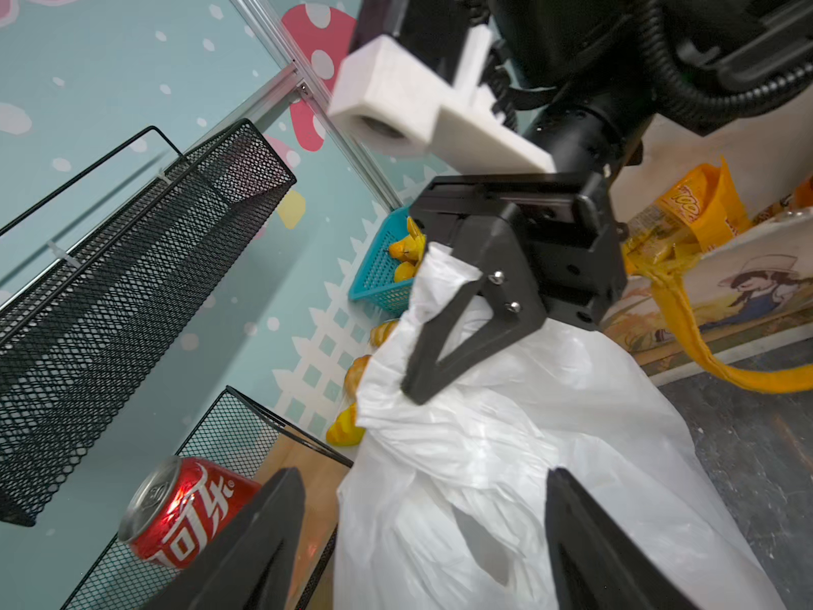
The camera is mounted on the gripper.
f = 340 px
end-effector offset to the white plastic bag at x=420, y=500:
right by 1mm, down by 48mm, forward by 30mm
